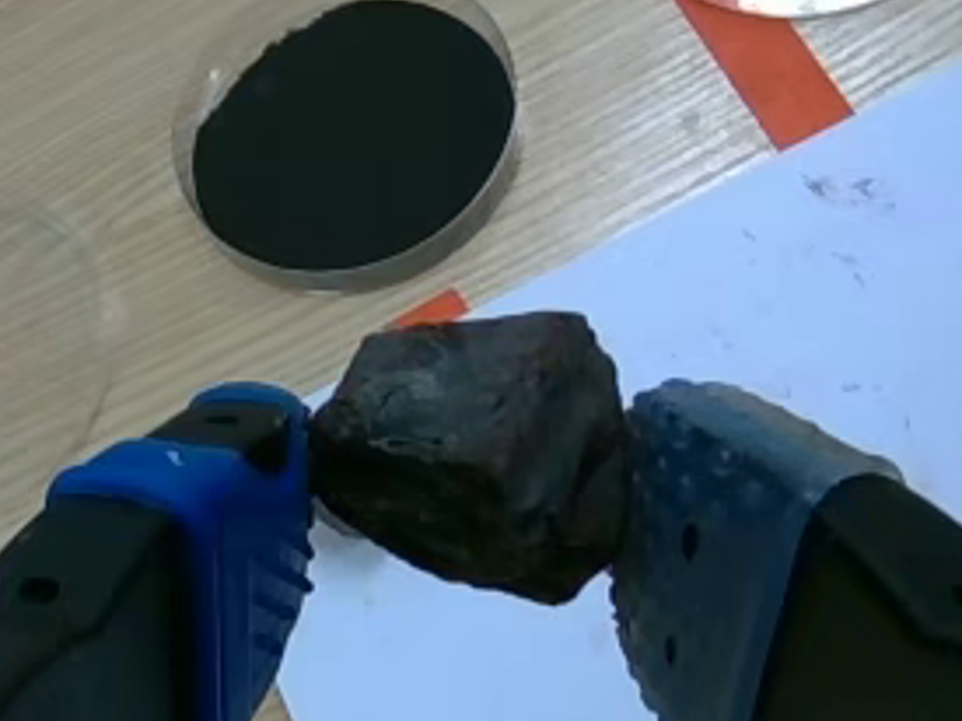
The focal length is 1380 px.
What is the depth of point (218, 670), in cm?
12.3
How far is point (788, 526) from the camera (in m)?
0.11
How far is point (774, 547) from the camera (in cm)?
11.6
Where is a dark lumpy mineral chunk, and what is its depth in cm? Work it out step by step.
Location: (477, 449)
Opposite edges: (313, 458), (624, 458)
Span in pixels = 624 − 313 = 311 px
Physical span ≈ 3.2 cm
Depth = focal length × physical span / span in pixels = 1380 × 3.2 / 311 = 14.2 cm
